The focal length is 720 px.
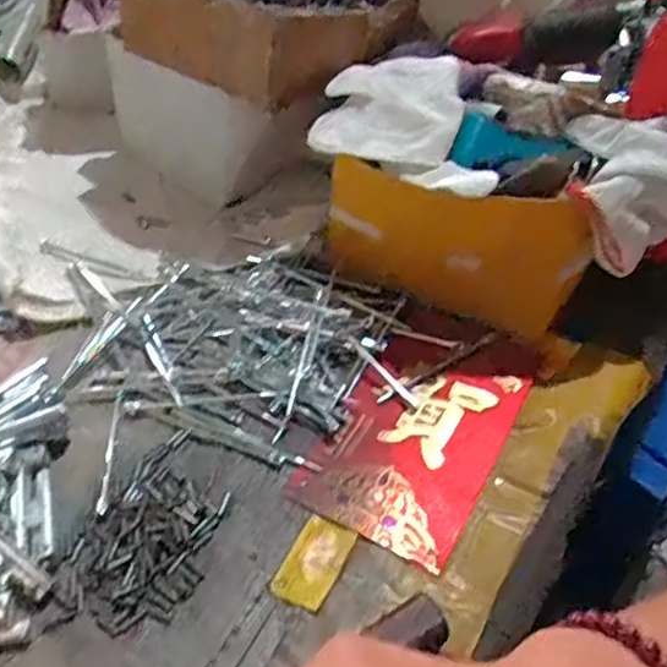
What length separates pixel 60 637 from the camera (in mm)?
308

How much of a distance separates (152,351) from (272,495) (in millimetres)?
121

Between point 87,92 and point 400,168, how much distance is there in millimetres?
291

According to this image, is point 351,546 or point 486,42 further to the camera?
point 486,42

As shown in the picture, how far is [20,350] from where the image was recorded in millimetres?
428

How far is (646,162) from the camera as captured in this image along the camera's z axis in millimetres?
408

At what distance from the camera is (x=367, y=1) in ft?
1.686

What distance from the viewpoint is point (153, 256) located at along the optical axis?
0.481m

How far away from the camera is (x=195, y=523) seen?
34.7 cm

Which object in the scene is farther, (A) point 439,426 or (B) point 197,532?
(A) point 439,426

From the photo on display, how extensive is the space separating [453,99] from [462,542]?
25.4 cm

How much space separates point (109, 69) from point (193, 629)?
0.421 meters

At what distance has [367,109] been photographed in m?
0.436

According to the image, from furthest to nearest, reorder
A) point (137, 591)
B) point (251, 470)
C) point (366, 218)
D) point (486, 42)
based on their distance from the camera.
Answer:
point (486, 42) → point (366, 218) → point (251, 470) → point (137, 591)

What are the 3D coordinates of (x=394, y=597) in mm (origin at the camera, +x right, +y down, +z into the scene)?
(27, 119, 329)

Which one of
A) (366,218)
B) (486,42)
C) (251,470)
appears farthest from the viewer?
(486,42)

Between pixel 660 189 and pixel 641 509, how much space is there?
1.256ft

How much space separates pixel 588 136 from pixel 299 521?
0.292 m

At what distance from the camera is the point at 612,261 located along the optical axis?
1.368ft

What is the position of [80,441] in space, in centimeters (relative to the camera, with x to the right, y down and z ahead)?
(-13.5, 5.7, 38.2)

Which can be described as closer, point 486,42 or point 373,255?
point 373,255

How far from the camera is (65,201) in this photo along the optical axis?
1.710 ft

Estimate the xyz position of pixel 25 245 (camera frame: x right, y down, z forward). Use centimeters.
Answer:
(-20.9, -6.0, 48.1)
